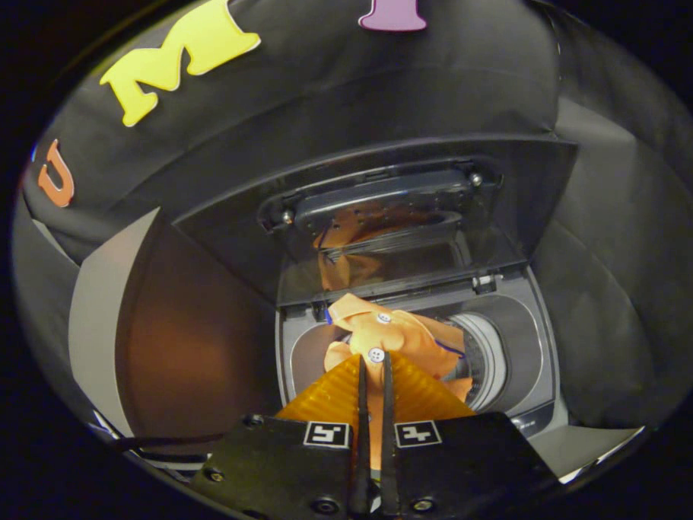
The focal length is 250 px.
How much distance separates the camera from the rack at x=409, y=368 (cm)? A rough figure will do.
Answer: No rack in this image.
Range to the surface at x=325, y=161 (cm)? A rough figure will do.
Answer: 15cm.
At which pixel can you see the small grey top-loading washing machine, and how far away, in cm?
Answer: x=530, y=346, 23cm
